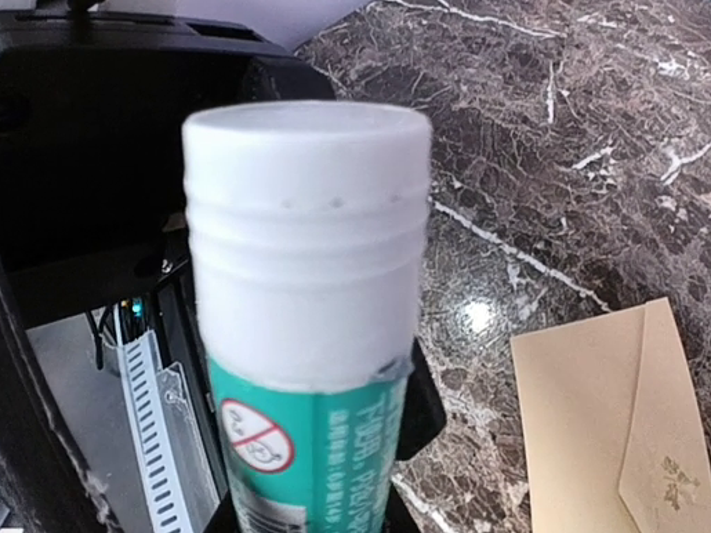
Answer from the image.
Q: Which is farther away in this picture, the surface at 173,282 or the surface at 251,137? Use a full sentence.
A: For the surface at 173,282 versus the surface at 251,137, the deeper object is the surface at 173,282.
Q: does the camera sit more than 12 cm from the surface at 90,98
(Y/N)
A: N.
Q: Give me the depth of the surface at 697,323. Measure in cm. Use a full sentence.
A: The range from the camera to the surface at 697,323 is 24.6 cm.
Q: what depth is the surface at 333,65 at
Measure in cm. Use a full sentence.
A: The surface at 333,65 sits 53.8 cm from the camera.
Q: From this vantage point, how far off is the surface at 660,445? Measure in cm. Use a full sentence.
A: Measured from the camera, the surface at 660,445 is 22.1 cm away.
